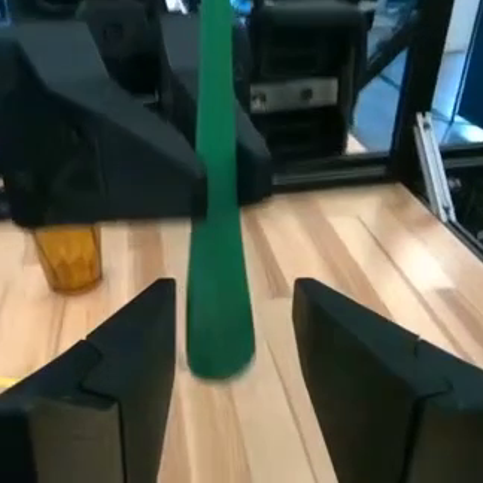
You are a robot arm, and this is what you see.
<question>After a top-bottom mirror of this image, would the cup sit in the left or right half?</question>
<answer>Left</answer>
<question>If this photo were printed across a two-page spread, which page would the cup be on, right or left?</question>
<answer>Left</answer>
